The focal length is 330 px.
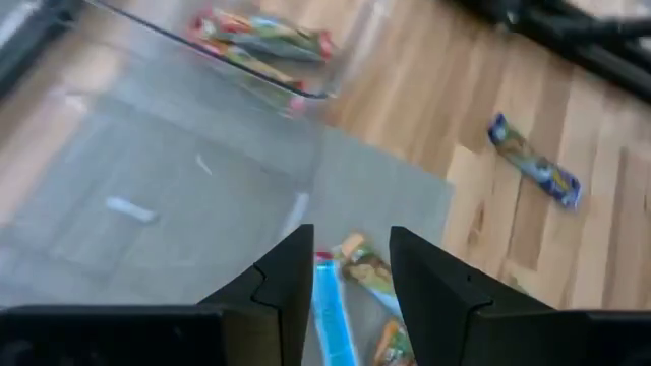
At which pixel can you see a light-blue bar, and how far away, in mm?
(333, 311), 286 mm

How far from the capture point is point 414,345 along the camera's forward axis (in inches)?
3.42

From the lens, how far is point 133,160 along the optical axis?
28.7 centimetres

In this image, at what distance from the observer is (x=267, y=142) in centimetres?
31.8

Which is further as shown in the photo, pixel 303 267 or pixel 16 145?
pixel 16 145

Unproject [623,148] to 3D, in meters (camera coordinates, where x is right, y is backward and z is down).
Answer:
(0.388, -0.429, -0.049)

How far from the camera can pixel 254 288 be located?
2.56 inches

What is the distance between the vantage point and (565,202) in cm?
37.7

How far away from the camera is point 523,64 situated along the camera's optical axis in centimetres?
42.4

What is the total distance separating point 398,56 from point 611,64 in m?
0.306

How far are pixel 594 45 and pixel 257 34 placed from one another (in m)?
0.439

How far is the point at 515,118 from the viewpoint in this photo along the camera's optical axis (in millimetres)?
399

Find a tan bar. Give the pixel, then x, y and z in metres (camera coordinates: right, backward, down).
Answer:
(368, 273), at (0.037, -0.300, 0.080)

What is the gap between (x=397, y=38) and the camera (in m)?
0.388

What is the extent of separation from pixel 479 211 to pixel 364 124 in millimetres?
156

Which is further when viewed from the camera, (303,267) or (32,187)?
(32,187)

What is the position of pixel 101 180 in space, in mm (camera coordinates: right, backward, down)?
(-192, -276, -5)

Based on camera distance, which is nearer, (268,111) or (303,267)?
(303,267)

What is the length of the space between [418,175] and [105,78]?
1.036ft
